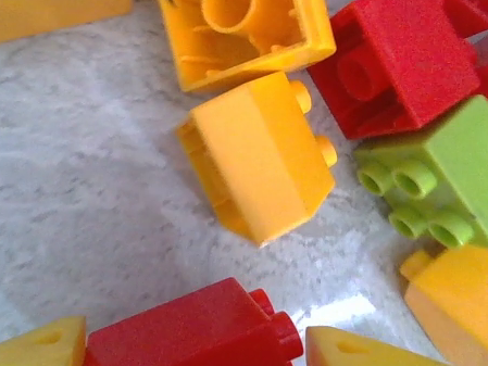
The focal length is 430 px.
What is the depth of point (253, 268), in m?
0.12
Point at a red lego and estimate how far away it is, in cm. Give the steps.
Position in the image: (401, 67)
Opposite edges: (325, 99), (451, 26)
Size in the image = sqrt((451 - 325)^2 + (99 - 26)^2) = 146 px
True size: about 3.4 cm
Distance from the camera = focal length * true size / size in the image = 430 * 3.4 / 146 = 10.0 cm
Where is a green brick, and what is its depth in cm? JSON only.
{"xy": [457, 181], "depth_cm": 9.5}
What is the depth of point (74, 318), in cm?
9.0
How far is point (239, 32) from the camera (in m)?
0.09
